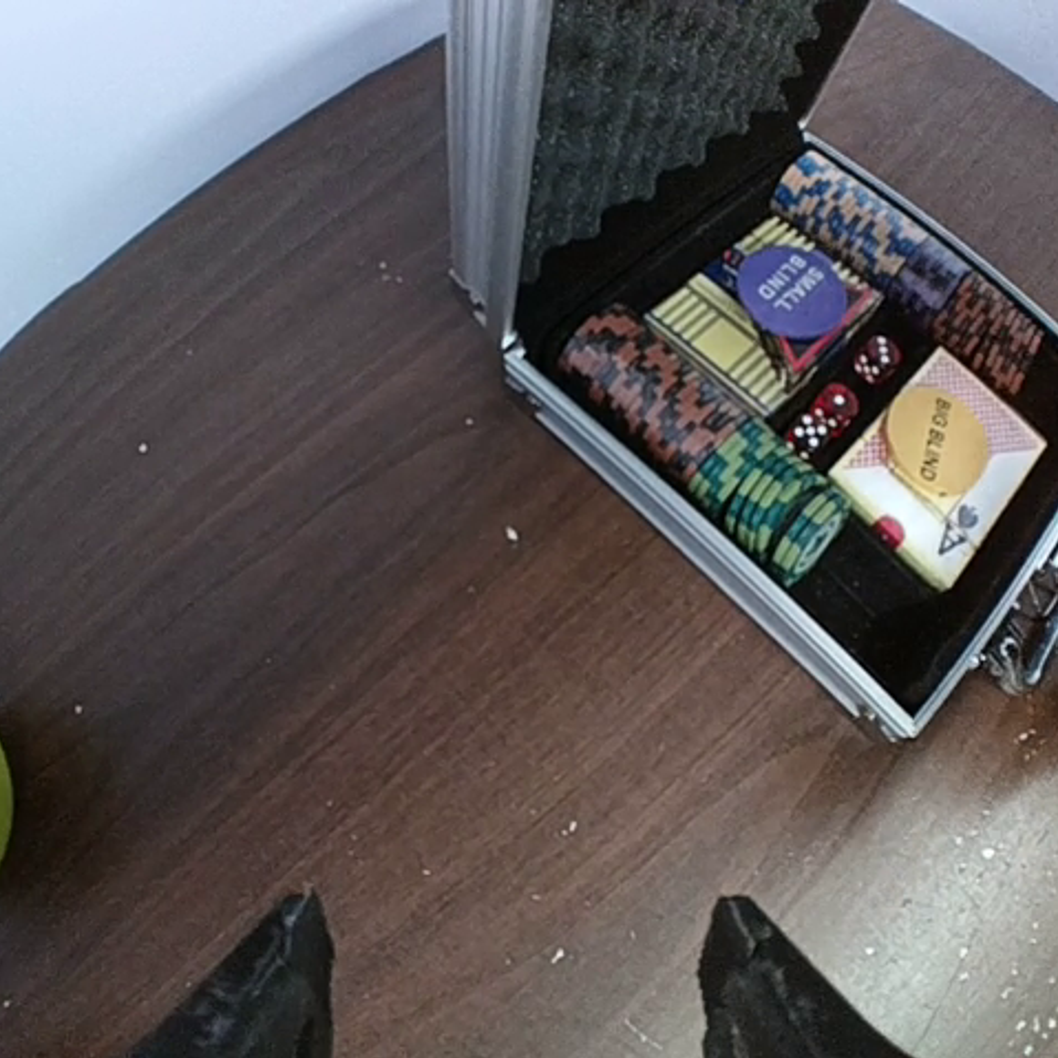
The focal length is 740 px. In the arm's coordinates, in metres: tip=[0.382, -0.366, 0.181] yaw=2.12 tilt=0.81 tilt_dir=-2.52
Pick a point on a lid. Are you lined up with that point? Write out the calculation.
Lid: pixel (661, 100)
Spot straight below the gripper: (549, 874)
Gap right in the image ~ 0.049 m
Gap up in the image ~ 0.251 m
Image right, in the arm's axes = (cos(yaw), sin(yaw)) = (cos(2.12), sin(2.12)) = (-0.522, 0.853)
Image up, in the arm's axes = (-sin(yaw), cos(yaw)) = (-0.853, -0.522)
Move = gap right * image right + gap up * image up = 0.049 * (-0.522, 0.853) + 0.251 * (-0.853, -0.522) = (-0.240, -0.089) m
New position = tip + move = (0.382, -0.366) + (-0.240, -0.089) = (0.142, -0.455) m
Distance to move = sqrt((-0.240)**2 + (-0.089)**2) = 0.256 m
Lined up (within 0.02 m)? 0.256 >= 0.02, so no
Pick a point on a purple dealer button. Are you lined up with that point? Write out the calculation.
Purple dealer button: pixel (789, 288)
Spot straight below the gripper: (549, 874)
Gap right in the image ~ 0.102 m
Gap up in the image ~ 0.215 m
Image right, in the arm's axes = (cos(yaw), sin(yaw)) = (cos(2.12), sin(2.12)) = (-0.522, 0.853)
Image up, in the arm's axes = (-sin(yaw), cos(yaw)) = (-0.853, -0.522)
Move = gap right * image right + gap up * image up = 0.102 * (-0.522, 0.853) + 0.215 * (-0.853, -0.522) = (-0.237, -0.025) m
New position = tip + move = (0.382, -0.366) + (-0.237, -0.025) = (0.145, -0.391) m
Distance to move = sqrt((-0.237)**2 + (-0.025)**2) = 0.238 m
Lined up (within 0.02 m)? 0.238 >= 0.02, so no
